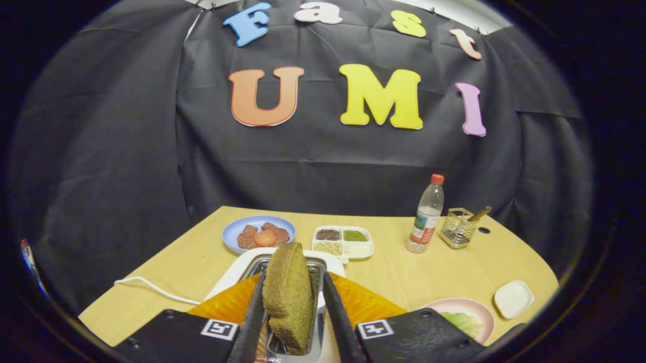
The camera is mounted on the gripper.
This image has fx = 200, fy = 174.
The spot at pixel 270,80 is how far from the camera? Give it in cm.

71 centimeters

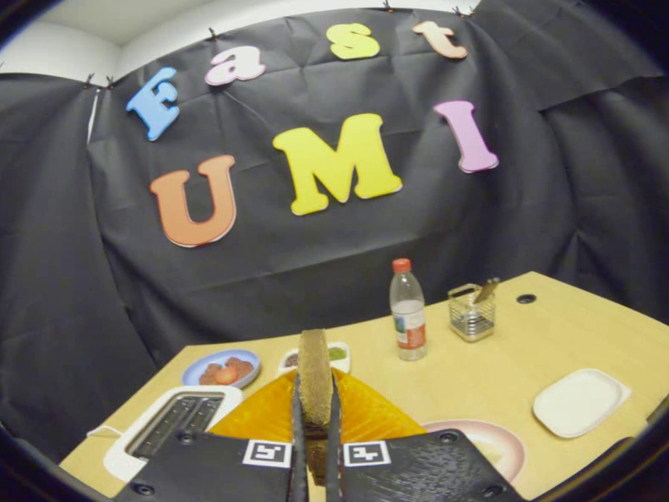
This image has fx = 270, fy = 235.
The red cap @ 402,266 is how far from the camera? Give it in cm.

47 centimeters

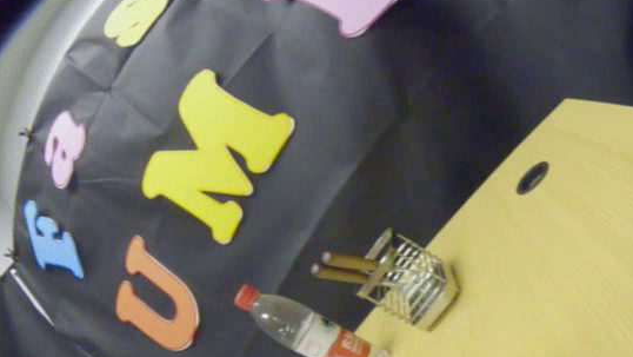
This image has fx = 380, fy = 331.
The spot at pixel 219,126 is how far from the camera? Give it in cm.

87 centimeters

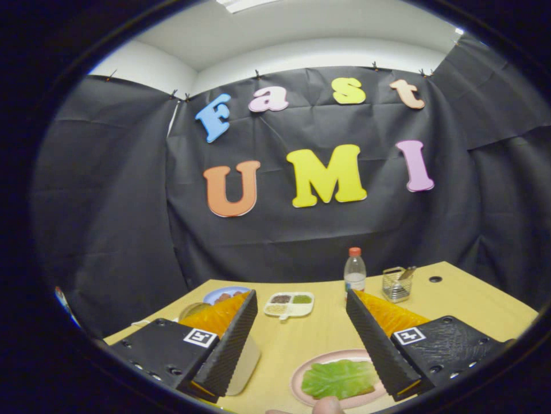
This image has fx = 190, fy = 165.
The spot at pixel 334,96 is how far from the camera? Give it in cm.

83 centimeters

